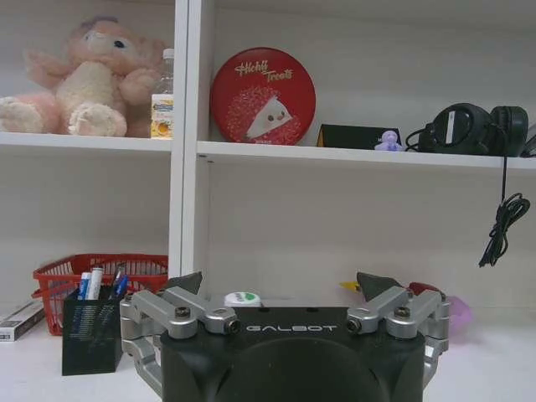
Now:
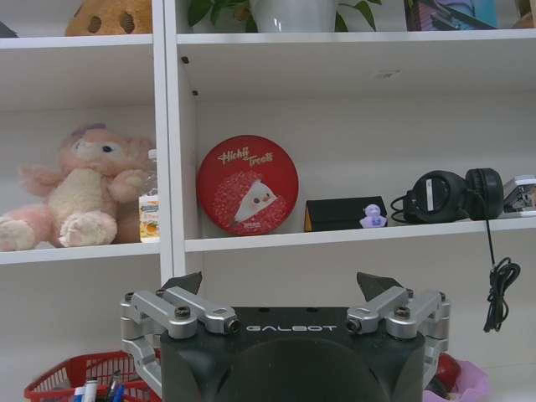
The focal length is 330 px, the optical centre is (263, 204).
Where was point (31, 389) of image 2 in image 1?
[39, 272]
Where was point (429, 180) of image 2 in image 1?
[452, 112]
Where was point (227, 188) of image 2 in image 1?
[242, 102]
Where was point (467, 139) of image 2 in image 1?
[496, 82]
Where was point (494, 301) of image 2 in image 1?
[496, 236]
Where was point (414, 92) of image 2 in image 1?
[450, 22]
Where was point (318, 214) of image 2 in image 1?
[332, 139]
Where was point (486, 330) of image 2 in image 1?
[481, 264]
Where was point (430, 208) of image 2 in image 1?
[448, 141]
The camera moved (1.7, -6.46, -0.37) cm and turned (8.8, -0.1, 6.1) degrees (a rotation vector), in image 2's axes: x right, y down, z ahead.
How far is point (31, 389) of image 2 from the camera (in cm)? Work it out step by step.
In image 1: (39, 272)
Lens distortion: small
Without the rotation = (39, 272) rotated by (-8.8, 0.1, -6.1) degrees = (40, 352)
Disparity in y = 352 - 389 = -37 px
Pixels from centre = 352 - 204 = 148 px
Depth = (focal length * move down - pixels from centre * move ahead) / disparity = (330 * (-6.46) - 148 * (-0.37)) / (-37) = (-2131.8 - (-54.76)) / (-37) = -2077.04 / (-37) = 56.1 cm
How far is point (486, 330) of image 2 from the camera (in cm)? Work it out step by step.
In image 1: (481, 264)
Lens distortion: small
Without the rotation = (481, 264) rotated by (-8.8, 0.1, -6.1) degrees = (498, 293)
Disparity in y = 293 - 330 = -37 px
Pixels from centre = 293 - 204 = 89 px
Depth = (focal length * move down - pixels from centre * move ahead) / disparity = (330 * (-6.46) - 89 * (-0.37)) / (-37) = (-2131.8 - (-32.93)) / (-37) = -2098.87 / (-37) = 56.7 cm
